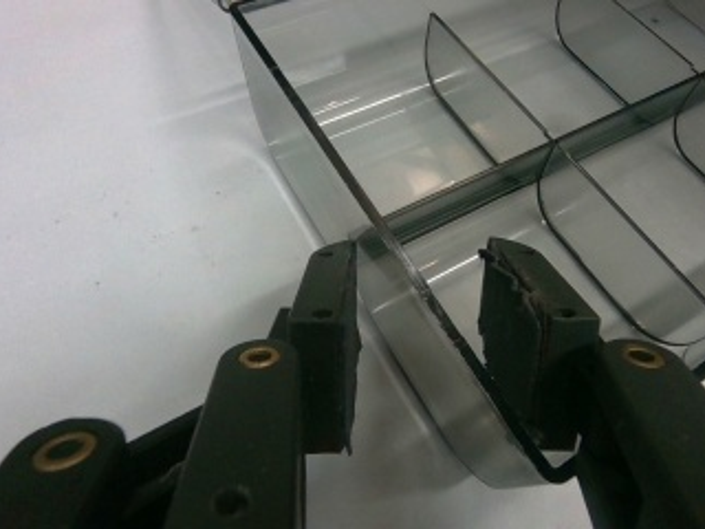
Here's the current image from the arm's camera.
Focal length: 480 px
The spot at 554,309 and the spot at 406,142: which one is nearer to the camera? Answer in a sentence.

Checking the spot at 554,309 against the spot at 406,142, the one with less depth is the spot at 554,309.

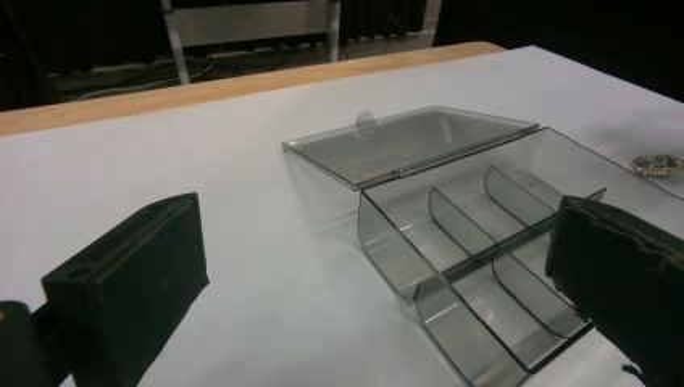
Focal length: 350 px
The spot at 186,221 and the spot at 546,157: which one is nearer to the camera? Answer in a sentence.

Checking the spot at 186,221 against the spot at 546,157, the one with less depth is the spot at 186,221.

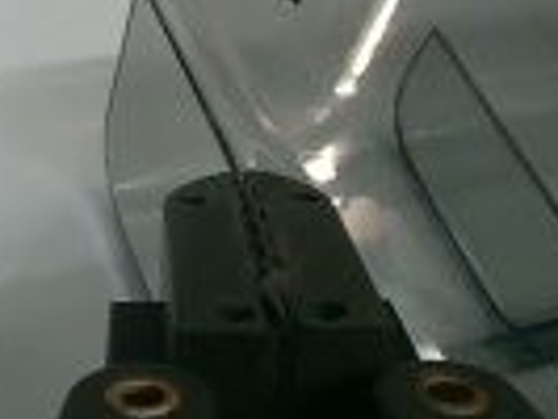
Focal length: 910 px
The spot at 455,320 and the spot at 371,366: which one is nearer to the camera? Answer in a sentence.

Checking the spot at 455,320 against the spot at 371,366, the one with less depth is the spot at 371,366.

